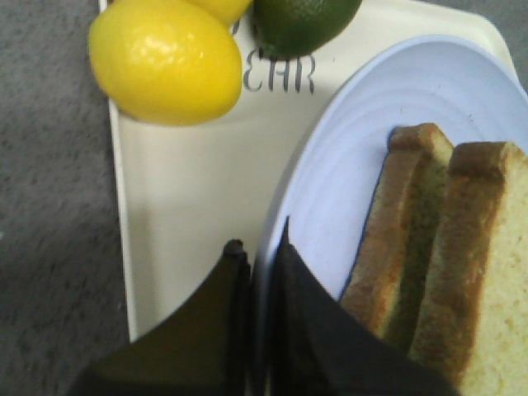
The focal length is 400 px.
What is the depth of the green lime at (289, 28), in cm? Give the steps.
True size ≈ 5.4 cm
Edges: (256, 28), (343, 28)
Size in pixels = 343 - 256 = 87 px
Depth = focal length * true size / size in pixels = 400 * 5.4 / 87 = 24.8 cm
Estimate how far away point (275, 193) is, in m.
0.122
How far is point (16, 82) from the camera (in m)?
0.198
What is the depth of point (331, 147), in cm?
15.5
